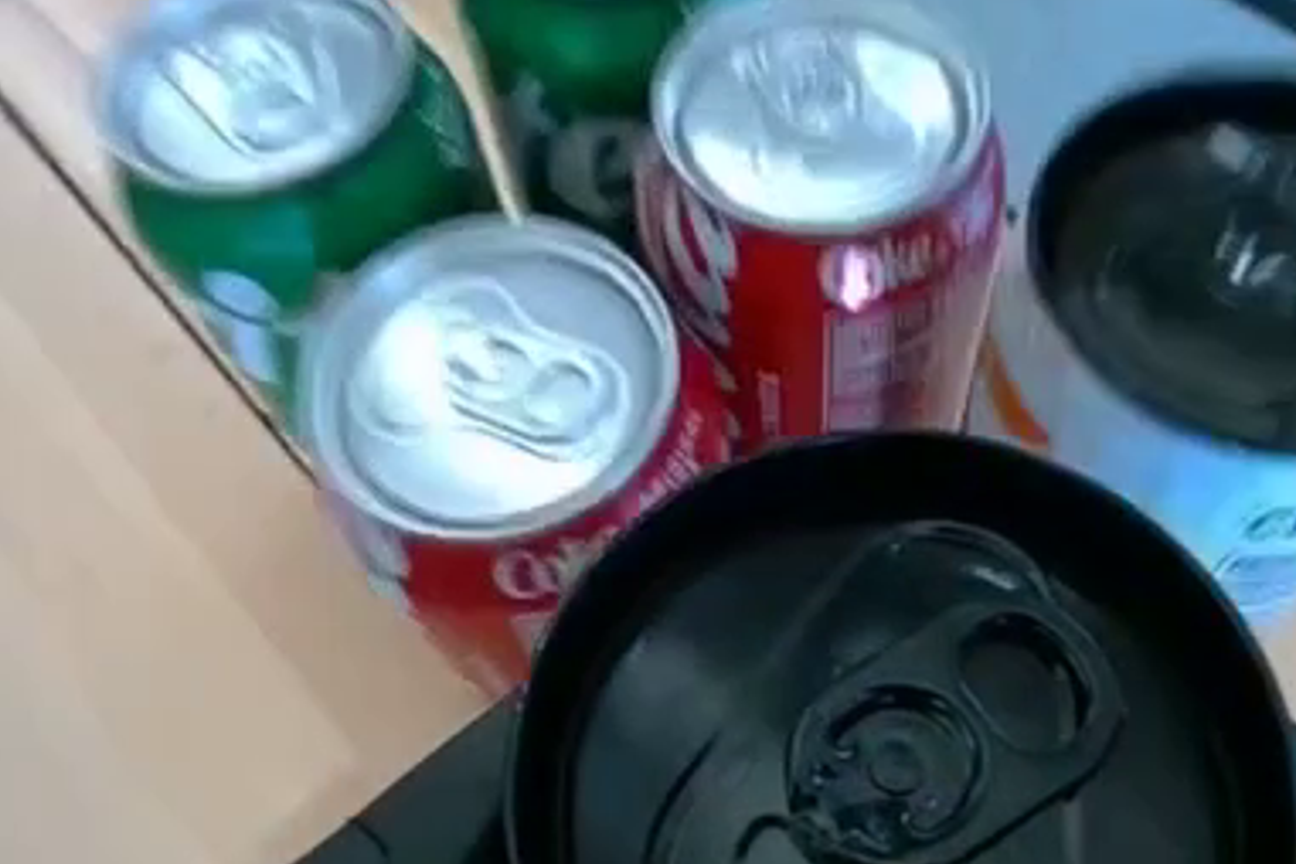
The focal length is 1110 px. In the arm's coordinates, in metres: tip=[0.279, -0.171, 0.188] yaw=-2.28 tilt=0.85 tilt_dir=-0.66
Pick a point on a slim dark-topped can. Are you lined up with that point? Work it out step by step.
Slim dark-topped can: pixel (1260, 314)
Spot straight below the gripper: (855, 742)
Gap right in the picture: about 0.045 m
Gap up in the picture: about 0.044 m
Picture right, in the arm's axes = (cos(yaw), sin(yaw)) = (cos(-2.28), sin(-2.28)) = (-0.651, -0.759)
Picture up, in the arm's axes = (-sin(yaw), cos(yaw)) = (0.759, -0.651)
Move = gap right * picture right + gap up * picture up = 0.045 * (-0.651, -0.759) + 0.044 * (0.759, -0.651) = (0.004, -0.063) m
Goal = tip + move = (0.279, -0.171) + (0.004, -0.063) = (0.283, -0.234) m
Length of the move = sqrt(0.004^2 + (-0.063)^2) = 0.063 m
Lined up (within 0.02 m)? 0.063 >= 0.02, so no
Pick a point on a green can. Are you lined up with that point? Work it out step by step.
Green can: pixel (284, 113)
Spot straight below the gripper: (855, 742)
Gap right in the picture: about -0.090 m
Gap up in the picture: about 0.115 m
Picture right, in the arm's axes = (cos(yaw), sin(yaw)) = (cos(-2.28), sin(-2.28)) = (-0.651, -0.759)
Picture up, in the arm's axes = (-sin(yaw), cos(yaw)) = (0.759, -0.651)
Move = gap right * picture right + gap up * picture up = -0.090 * (-0.651, -0.759) + 0.115 * (0.759, -0.651) = (0.146, -0.007) m
Goal = tip + move = (0.279, -0.171) + (0.146, -0.007) = (0.425, -0.178) m
Length of the move = sqrt(0.146^2 + (-0.007)^2) = 0.146 m
Lined up (within 0.02 m)? 0.146 >= 0.02, so no
